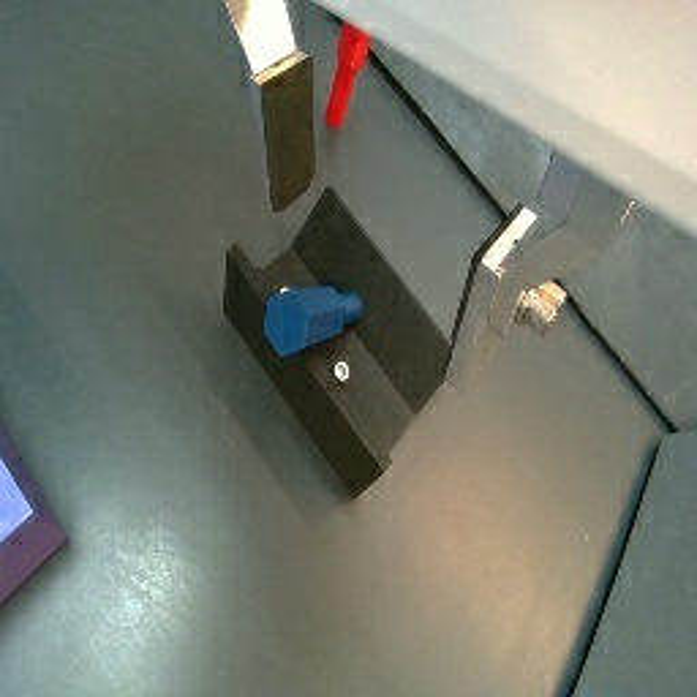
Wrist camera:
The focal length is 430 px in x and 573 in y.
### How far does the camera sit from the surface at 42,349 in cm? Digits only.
23.0

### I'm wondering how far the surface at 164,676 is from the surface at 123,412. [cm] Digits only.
10.2

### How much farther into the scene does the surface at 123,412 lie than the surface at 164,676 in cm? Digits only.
3.4

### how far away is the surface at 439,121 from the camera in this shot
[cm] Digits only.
37.6

